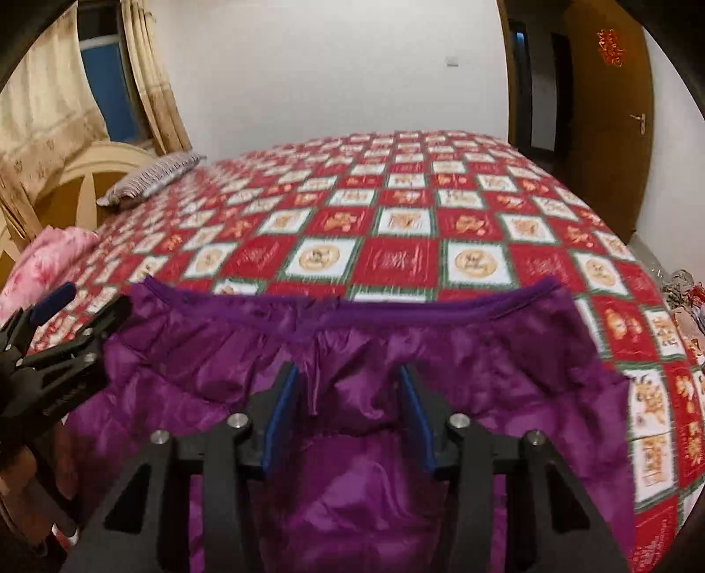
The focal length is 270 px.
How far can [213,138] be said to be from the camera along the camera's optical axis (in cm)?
180.9

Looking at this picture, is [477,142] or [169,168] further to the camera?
[169,168]

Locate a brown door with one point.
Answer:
(617, 110)

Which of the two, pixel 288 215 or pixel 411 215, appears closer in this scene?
pixel 411 215

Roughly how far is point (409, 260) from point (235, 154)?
2247 mm

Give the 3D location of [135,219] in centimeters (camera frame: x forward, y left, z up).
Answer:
(77.0, 80.0, 31.2)

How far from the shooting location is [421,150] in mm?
674

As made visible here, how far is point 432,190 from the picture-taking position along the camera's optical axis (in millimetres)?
448

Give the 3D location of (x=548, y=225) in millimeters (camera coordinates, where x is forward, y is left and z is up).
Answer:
(319, -317, 117)

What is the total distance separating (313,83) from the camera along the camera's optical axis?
4.838ft

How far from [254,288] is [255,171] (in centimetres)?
62.9

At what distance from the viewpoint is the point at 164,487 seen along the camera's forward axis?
43mm

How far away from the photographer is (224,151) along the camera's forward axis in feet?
6.24

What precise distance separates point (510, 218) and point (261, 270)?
373 mm

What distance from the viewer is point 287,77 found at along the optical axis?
1.44m

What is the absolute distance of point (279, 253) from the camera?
0.35m

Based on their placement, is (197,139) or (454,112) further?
(197,139)

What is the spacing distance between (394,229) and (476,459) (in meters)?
0.34
